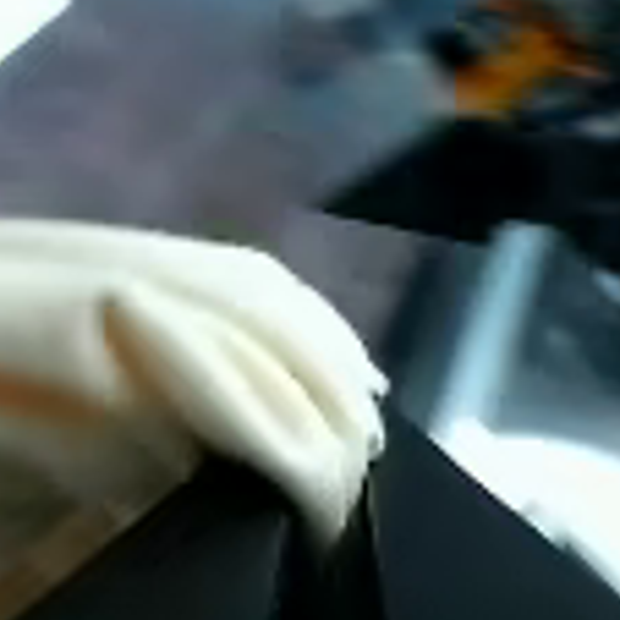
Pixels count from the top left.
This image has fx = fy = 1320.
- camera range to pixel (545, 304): 112 centimetres
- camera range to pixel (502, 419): 98 centimetres
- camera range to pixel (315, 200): 93 centimetres
